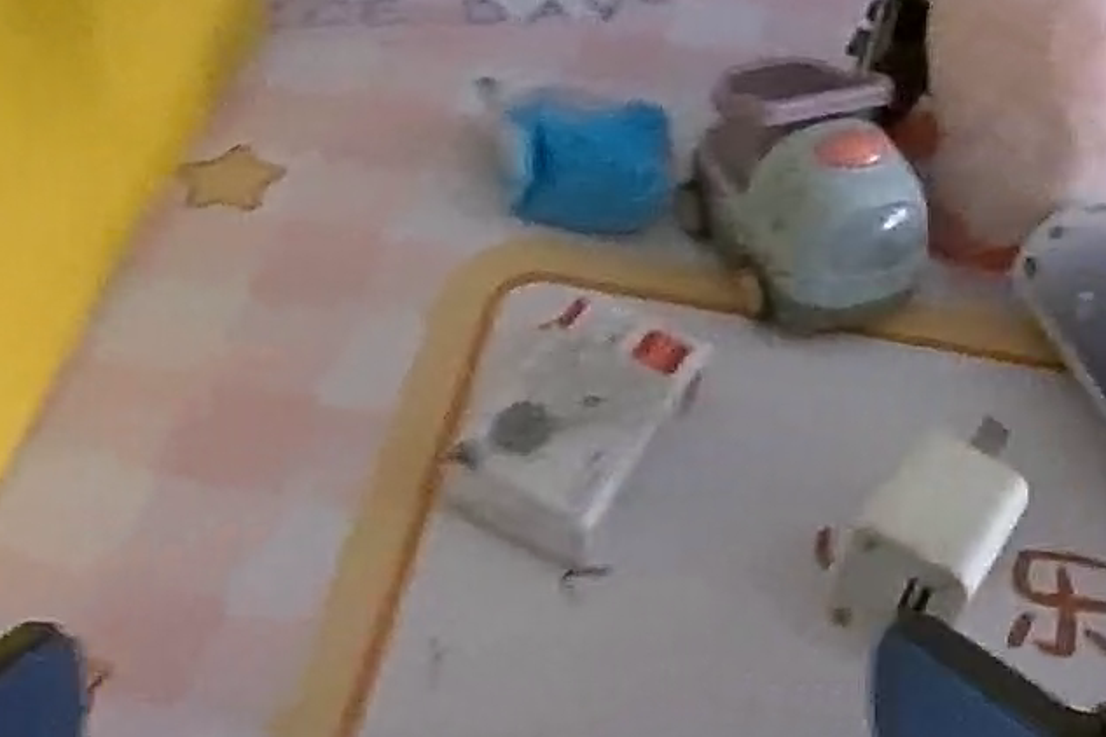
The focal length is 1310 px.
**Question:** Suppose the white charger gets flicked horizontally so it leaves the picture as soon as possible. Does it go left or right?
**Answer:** right

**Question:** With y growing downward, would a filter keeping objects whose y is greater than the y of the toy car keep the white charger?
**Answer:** yes

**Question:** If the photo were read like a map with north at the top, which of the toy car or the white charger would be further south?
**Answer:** the white charger

